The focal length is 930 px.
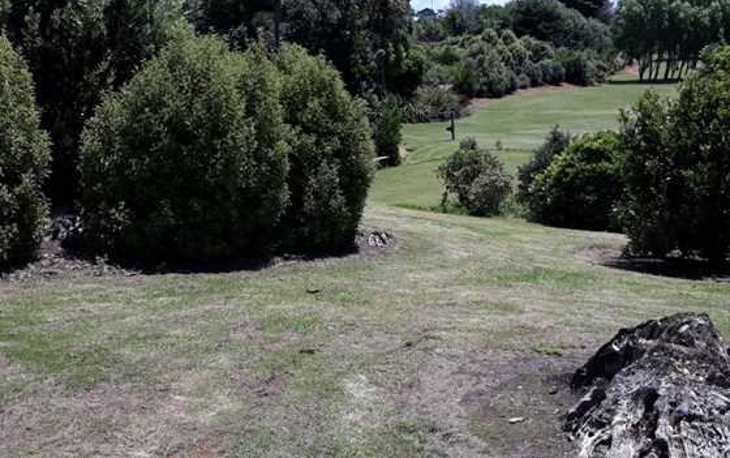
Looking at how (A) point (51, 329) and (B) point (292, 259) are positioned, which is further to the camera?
(B) point (292, 259)

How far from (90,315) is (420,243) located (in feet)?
22.3

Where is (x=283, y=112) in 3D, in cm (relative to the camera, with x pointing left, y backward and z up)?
(115, -1331, 164)

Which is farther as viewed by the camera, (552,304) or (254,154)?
(254,154)

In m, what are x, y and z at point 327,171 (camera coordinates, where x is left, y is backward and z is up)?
(0.53, -13.52, 0.83)

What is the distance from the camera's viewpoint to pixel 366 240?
48.4ft

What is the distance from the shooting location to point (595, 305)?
10.5m

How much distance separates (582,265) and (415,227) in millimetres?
4245

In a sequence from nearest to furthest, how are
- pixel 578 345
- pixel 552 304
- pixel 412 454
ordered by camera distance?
pixel 412 454
pixel 578 345
pixel 552 304

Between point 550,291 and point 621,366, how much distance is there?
502 cm

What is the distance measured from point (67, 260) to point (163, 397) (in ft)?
19.6

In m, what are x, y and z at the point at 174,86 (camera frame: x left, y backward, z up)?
(2.50, -12.40, 1.86)

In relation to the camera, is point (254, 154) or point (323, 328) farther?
point (254, 154)

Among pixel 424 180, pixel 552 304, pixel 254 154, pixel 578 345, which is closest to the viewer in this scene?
pixel 578 345

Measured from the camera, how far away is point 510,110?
230ft

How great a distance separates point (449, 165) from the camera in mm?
28551

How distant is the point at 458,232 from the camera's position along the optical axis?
58.0 feet

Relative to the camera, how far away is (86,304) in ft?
33.2

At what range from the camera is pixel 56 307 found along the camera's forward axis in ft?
32.6

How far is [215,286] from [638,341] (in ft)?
19.8

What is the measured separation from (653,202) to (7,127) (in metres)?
9.47

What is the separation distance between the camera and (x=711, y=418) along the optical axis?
5301 millimetres

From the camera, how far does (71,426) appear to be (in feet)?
20.8
